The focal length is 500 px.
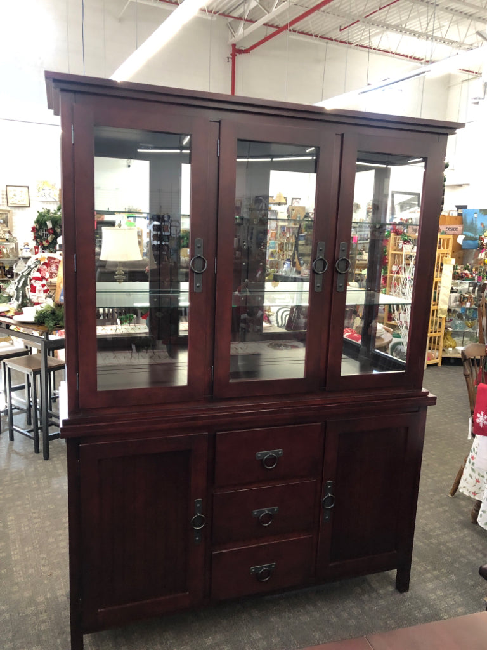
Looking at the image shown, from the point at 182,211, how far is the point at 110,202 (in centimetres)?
24

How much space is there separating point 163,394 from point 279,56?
27.4 feet

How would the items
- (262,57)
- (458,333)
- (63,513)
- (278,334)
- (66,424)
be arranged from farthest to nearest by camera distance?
(262,57)
(458,333)
(63,513)
(278,334)
(66,424)

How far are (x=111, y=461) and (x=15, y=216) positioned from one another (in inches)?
278

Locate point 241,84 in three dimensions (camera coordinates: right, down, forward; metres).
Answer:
(-0.04, -4.05, 8.41)

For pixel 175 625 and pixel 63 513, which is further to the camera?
pixel 63 513

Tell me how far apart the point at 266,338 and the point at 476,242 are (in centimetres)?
547

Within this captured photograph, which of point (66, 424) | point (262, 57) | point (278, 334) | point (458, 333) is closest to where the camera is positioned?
point (66, 424)

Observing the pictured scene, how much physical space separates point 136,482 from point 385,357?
3.79 ft

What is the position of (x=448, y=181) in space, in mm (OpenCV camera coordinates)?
(4100, -2867, 10016)

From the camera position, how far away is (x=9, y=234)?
25.2 ft

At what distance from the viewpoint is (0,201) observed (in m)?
7.56

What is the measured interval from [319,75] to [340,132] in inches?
315

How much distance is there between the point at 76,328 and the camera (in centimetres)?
168

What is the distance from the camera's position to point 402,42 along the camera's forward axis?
8602 mm

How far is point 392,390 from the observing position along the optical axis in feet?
6.96

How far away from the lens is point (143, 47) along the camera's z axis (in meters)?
5.52

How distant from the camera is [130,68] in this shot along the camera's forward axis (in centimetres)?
643

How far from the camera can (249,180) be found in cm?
183

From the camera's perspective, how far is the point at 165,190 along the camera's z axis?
1765 millimetres

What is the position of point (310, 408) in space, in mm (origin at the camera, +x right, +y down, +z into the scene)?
(263, 328, 1963)

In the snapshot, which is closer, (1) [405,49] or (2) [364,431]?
(2) [364,431]
